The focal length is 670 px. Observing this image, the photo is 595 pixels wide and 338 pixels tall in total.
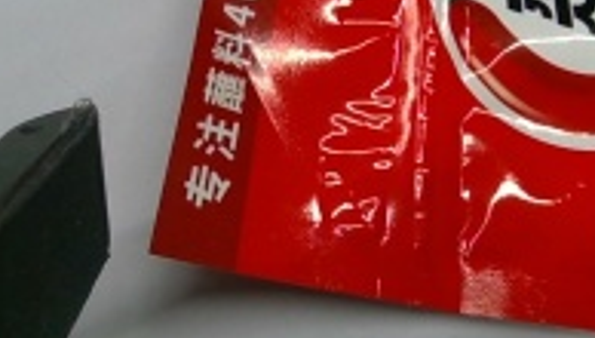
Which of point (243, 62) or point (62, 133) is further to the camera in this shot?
point (243, 62)

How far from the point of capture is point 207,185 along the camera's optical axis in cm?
11.7

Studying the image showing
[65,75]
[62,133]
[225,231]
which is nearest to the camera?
[62,133]

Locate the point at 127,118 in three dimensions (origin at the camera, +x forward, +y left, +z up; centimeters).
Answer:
(13.5, 3.4, 1.0)

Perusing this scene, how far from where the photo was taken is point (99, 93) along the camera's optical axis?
137 millimetres

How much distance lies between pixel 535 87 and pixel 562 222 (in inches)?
1.09

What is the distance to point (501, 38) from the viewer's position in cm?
13.7

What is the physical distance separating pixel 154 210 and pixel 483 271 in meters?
0.061

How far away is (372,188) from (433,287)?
0.020 metres

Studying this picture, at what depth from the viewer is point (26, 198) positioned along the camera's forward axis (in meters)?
0.073

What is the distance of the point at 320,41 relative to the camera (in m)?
0.130

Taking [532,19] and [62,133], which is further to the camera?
[532,19]

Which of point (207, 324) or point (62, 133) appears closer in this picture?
point (62, 133)

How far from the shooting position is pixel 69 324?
8.6cm

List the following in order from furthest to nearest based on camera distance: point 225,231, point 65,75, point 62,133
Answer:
point 65,75 > point 225,231 > point 62,133

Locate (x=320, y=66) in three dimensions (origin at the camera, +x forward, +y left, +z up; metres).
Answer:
(0.129, -0.005, 0.020)

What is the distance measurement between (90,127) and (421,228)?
0.062 m

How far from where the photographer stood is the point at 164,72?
0.139 m

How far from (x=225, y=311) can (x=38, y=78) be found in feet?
0.205

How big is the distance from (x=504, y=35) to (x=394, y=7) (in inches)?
0.94

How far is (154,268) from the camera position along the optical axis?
12.3 centimetres

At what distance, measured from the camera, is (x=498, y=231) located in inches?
4.87

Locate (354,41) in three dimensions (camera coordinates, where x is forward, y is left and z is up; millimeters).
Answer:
(132, -11, 26)
